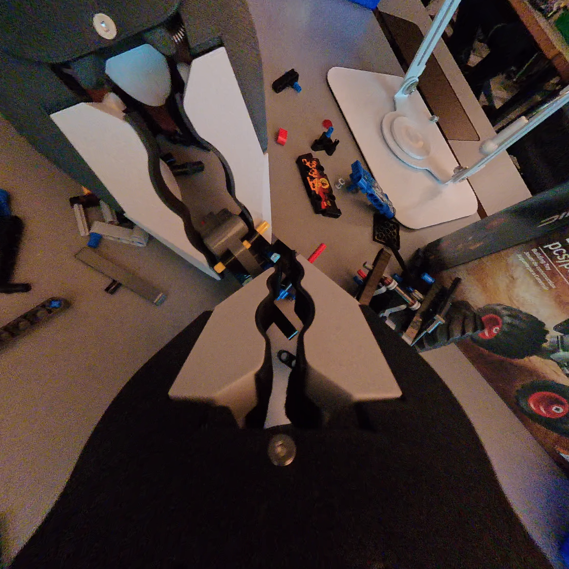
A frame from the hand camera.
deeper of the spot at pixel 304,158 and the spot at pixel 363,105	spot at pixel 363,105
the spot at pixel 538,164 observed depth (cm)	99.4
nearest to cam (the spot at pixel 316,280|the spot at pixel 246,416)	spot at pixel 316,280
